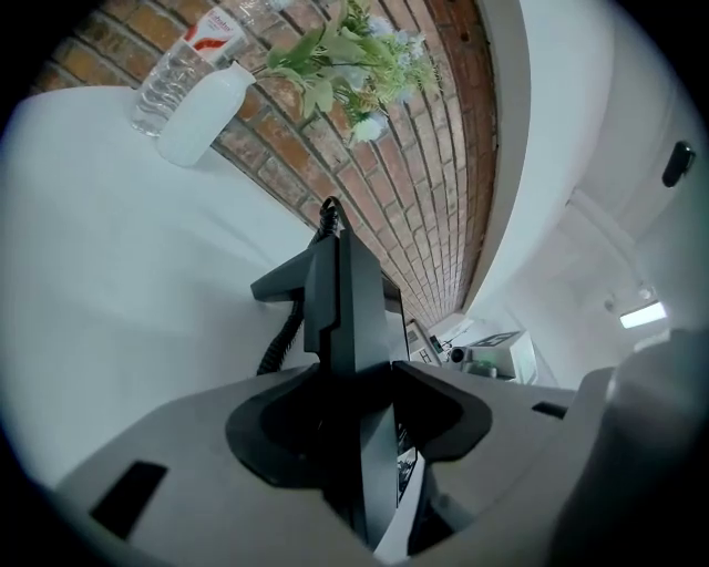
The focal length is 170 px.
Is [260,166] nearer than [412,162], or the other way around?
[260,166]

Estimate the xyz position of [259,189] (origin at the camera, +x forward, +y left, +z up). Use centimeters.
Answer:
(28.6, 19.3, 18.7)

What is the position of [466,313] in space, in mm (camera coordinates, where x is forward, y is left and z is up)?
(2375, -1778, -505)

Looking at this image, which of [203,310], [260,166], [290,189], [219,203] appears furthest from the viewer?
[290,189]

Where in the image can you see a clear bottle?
(167,83)

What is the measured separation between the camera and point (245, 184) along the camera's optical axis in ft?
0.80

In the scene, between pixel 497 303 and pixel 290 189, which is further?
pixel 497 303

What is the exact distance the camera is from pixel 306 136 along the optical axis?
25.9 cm

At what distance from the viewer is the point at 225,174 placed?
0.20 metres

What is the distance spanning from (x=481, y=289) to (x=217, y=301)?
187.0 cm

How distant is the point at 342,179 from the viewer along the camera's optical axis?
14.26 inches

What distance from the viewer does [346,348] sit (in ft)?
0.29

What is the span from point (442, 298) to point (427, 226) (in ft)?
3.81

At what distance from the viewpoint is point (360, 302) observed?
9.8 cm

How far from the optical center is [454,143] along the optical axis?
37.0 centimetres

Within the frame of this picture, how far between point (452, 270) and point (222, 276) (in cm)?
126.8

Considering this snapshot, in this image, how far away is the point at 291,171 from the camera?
11.87 inches

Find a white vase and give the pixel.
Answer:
(205, 112)

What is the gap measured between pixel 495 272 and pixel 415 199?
1.22m
